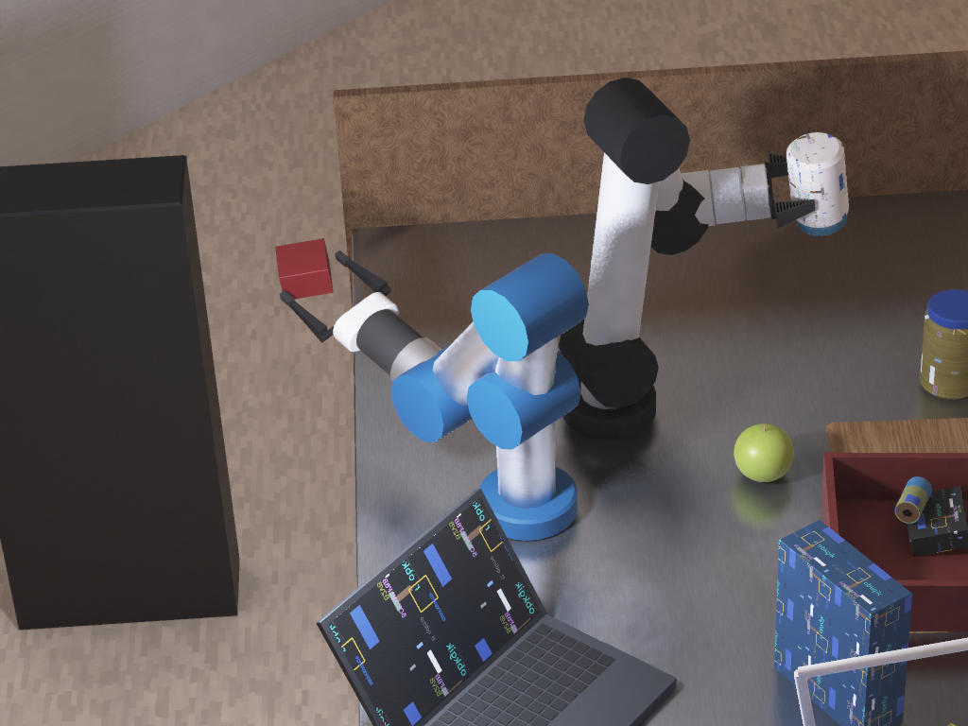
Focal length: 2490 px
Along the camera's viewing axis, the block located at (304, 268) is 339 centimetres out.
From the lens, point (458, 711) is about 297 centimetres away.
The distance from the camera to the battery located at (913, 500) comes out to 316 centimetres.
The block located at (304, 268) lies at a distance from the jar located at (819, 181) of about 70 centimetres.
The range from the camera to the box located at (840, 624) is 286 centimetres.
